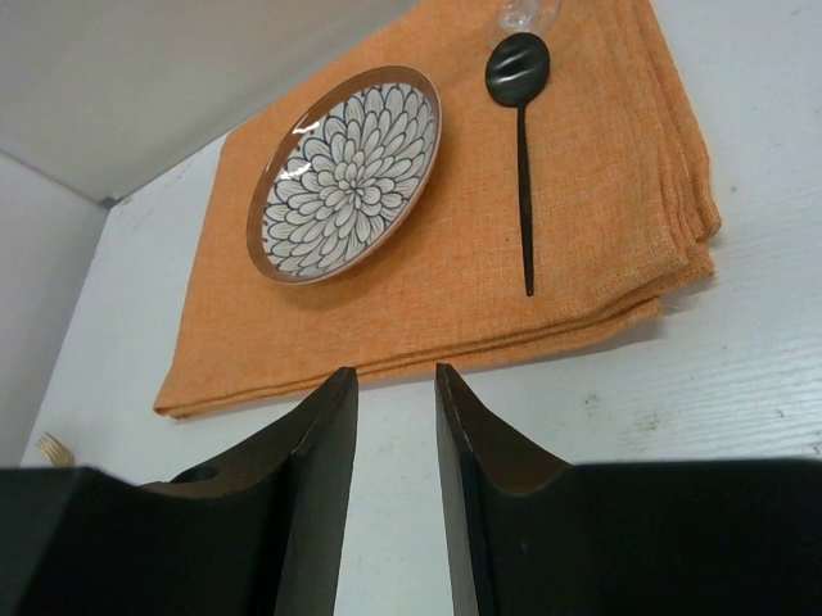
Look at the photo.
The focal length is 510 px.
Seen from the camera, the cloth at (x=424, y=309) lies at a depth of thirty-three centimetres.
To line the gripper up with the spoon at (x=523, y=168), it needs to move eight centimetres to the right.
The distance from the fingertips to the plate at (x=344, y=173) is thirty-four centimetres.
In the pointing direction, the distance still to close between the jaws and the spoon at (x=523, y=168) is twenty-one centimetres.
